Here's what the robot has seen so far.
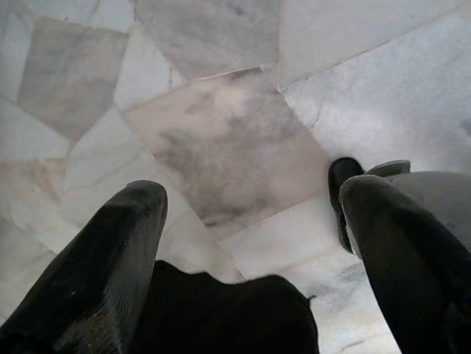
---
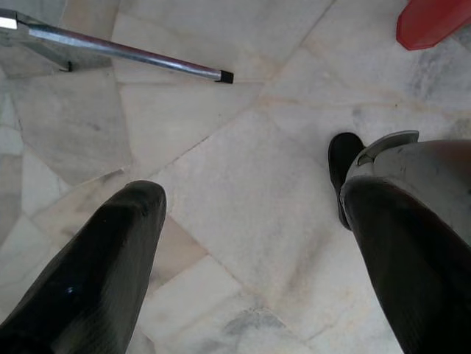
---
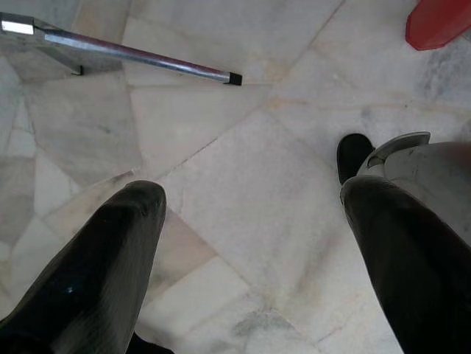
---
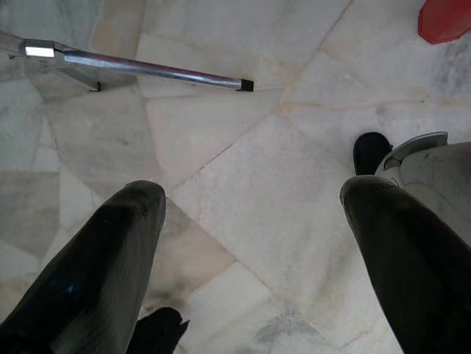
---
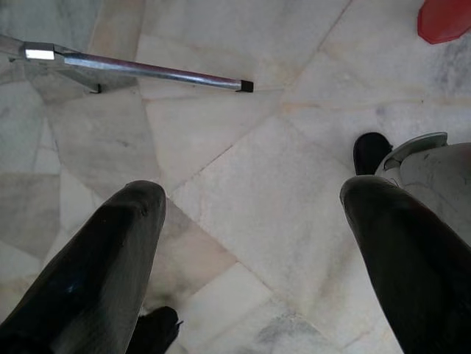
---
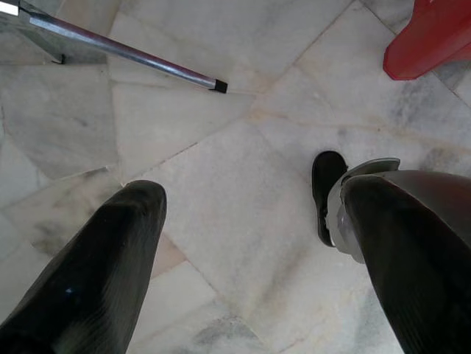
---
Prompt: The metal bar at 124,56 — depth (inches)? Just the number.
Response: 18.1

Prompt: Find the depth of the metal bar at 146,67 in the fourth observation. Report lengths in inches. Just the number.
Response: 18.9

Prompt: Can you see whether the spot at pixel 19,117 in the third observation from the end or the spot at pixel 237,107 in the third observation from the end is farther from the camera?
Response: spot at pixel 19,117 in the third observation from the end

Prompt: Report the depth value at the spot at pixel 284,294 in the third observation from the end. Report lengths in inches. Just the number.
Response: 26.6

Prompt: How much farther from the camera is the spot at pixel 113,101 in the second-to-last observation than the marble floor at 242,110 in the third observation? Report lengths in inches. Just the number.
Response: 3.8

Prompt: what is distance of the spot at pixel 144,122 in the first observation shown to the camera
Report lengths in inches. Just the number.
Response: 26.2

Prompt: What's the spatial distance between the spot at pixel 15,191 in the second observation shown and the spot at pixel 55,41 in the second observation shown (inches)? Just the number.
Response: 22.8

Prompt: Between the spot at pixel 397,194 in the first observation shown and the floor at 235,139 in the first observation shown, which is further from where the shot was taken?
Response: floor at 235,139 in the first observation shown

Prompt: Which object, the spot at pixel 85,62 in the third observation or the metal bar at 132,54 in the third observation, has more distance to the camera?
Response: spot at pixel 85,62 in the third observation

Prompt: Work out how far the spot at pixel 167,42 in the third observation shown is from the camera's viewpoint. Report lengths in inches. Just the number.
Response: 25.9

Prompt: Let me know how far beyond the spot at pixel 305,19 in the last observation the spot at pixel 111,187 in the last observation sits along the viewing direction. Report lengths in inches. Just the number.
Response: 3.7

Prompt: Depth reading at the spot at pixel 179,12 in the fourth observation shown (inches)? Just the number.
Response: 25.8

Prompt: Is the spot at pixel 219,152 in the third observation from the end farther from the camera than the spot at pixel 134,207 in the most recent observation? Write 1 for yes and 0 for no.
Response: 1

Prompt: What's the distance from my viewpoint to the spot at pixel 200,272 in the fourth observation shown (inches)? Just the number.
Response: 28.7

